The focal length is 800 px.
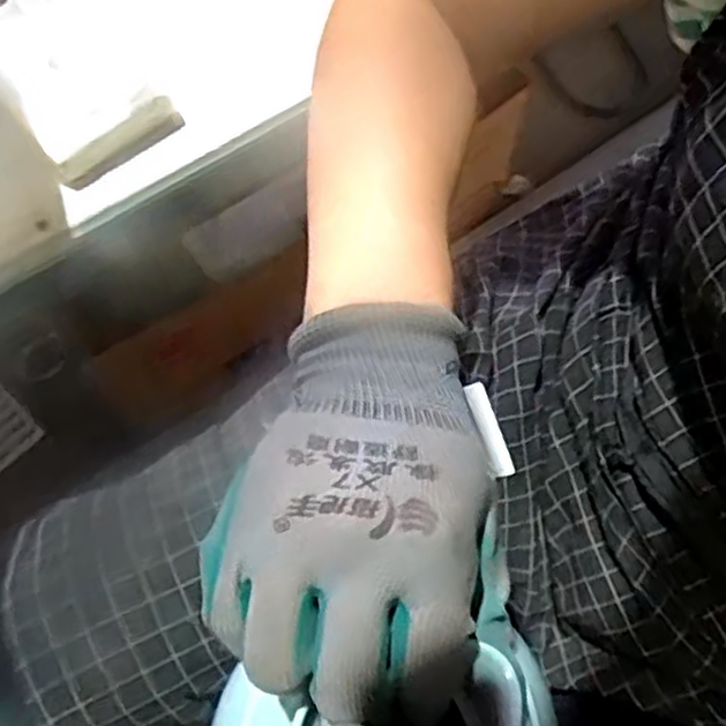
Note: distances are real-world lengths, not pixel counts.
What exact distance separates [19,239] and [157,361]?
1.062 feet

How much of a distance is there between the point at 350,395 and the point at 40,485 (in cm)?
98.2

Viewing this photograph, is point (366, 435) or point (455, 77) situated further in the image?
point (455, 77)

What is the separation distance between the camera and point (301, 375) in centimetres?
30.6

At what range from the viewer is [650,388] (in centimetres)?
38.2

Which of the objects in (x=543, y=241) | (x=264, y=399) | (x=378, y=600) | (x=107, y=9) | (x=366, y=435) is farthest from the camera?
(x=107, y=9)

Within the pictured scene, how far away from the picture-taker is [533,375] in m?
0.438

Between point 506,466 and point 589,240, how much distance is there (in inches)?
8.96

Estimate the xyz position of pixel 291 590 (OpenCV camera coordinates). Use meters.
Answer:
(-0.022, 0.070, 0.247)

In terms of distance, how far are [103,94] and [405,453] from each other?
532 mm

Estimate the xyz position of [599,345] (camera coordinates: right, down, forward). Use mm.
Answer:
(124, -9, 415)

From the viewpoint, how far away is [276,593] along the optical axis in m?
0.248

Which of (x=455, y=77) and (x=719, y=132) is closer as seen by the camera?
(x=719, y=132)

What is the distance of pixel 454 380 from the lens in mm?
298

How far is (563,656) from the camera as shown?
454 mm

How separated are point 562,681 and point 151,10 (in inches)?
22.58

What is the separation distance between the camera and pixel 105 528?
401 mm

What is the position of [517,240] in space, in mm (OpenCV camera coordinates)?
(105, -83, 536)

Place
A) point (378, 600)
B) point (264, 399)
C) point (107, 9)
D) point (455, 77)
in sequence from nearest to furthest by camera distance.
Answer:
point (378, 600) → point (455, 77) → point (264, 399) → point (107, 9)

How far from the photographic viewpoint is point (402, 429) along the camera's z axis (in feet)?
0.894

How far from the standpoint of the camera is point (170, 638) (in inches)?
15.15

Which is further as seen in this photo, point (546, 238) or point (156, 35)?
point (156, 35)

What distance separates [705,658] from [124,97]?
0.606 metres
